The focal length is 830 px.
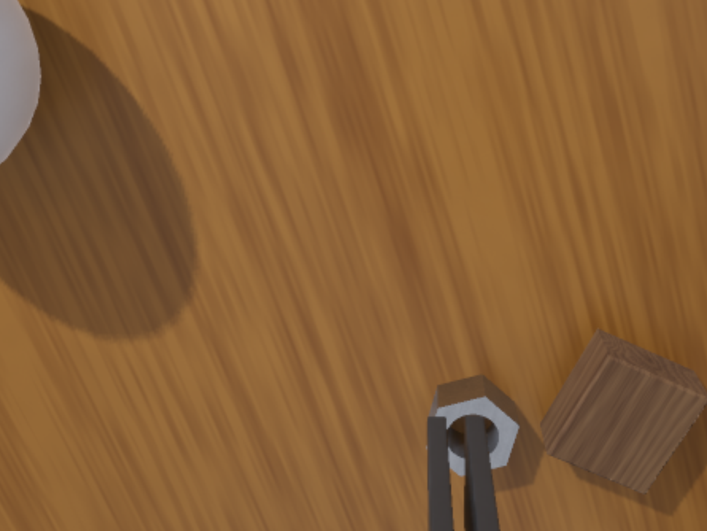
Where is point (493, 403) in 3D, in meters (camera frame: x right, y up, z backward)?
(0.042, -0.042, -0.250)

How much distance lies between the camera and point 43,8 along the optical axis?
22.9 centimetres

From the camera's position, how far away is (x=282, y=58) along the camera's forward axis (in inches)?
9.00

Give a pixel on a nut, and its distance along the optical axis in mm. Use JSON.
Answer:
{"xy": [483, 403], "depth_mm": 250}

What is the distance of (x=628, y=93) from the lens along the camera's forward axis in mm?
224

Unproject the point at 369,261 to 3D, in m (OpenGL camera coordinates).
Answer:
(0.005, 0.001, -0.250)

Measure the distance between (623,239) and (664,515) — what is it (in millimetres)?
103

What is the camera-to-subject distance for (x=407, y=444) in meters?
0.27

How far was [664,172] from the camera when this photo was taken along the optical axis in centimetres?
23.2

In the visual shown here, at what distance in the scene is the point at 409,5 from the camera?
220mm

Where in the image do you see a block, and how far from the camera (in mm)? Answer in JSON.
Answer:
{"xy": [622, 412], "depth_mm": 243}

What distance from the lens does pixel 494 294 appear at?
0.25 metres

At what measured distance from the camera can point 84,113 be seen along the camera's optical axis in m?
0.24
